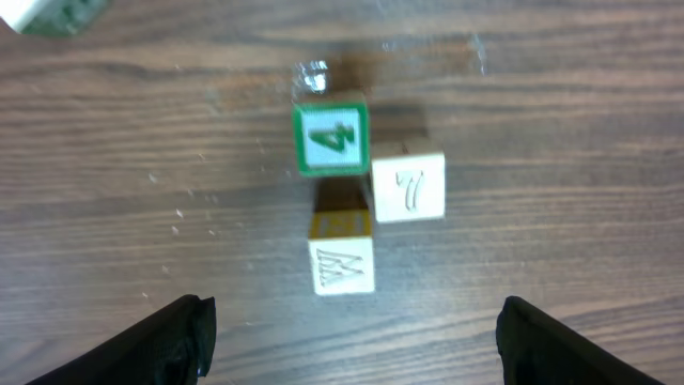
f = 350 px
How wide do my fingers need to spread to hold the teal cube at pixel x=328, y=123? 3.0 cm
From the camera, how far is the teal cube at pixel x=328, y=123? 13.8 cm
